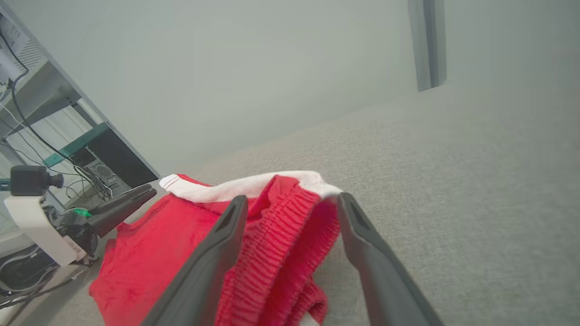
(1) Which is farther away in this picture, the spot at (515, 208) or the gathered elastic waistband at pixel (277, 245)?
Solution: The more distant is the spot at (515, 208).
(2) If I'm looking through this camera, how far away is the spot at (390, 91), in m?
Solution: 0.565 m, roughly.
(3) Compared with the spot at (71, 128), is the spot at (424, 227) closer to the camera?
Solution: Yep.
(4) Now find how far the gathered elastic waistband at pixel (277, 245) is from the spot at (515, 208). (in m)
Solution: ~0.154 m
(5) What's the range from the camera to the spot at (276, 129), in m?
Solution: I'd say 0.677 m.
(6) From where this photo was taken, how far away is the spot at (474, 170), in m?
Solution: Depth: 0.171 m.
